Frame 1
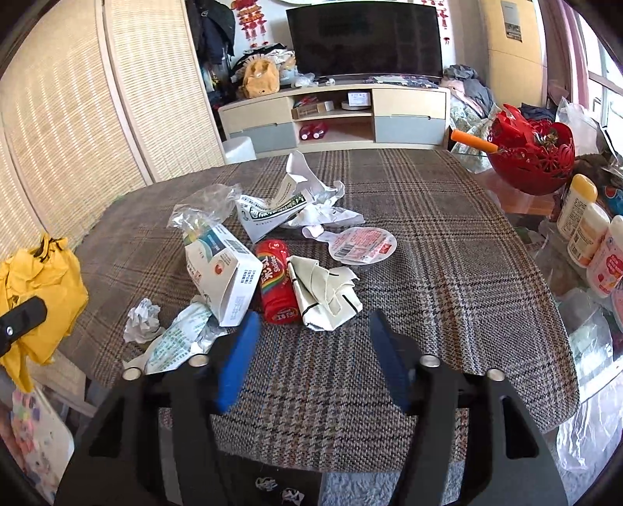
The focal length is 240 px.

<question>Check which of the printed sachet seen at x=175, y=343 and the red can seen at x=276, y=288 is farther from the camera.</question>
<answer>red can</answer>
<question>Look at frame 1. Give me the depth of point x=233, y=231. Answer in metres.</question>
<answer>0.323</answer>
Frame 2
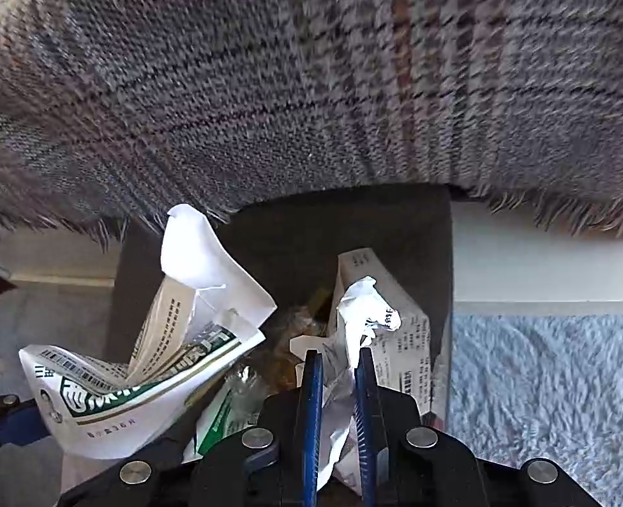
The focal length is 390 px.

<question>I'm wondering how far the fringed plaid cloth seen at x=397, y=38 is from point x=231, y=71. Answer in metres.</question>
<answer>0.050</answer>
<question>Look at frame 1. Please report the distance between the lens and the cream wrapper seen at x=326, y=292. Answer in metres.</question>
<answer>0.186</answer>
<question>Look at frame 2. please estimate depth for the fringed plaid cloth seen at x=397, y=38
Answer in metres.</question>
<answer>0.090</answer>
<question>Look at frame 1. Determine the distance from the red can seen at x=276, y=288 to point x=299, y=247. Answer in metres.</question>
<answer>0.084</answer>
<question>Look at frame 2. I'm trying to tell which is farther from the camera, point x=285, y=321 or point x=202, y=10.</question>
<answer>point x=285, y=321</answer>
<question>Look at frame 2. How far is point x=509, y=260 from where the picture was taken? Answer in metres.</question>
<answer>0.323</answer>
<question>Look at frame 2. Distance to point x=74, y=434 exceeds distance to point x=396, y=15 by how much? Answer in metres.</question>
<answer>0.022</answer>
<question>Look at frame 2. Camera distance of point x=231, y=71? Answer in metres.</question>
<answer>0.108</answer>
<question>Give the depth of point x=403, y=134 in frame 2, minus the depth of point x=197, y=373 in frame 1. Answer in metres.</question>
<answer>0.058</answer>
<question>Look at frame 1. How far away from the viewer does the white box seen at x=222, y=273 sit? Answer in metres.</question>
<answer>0.184</answer>
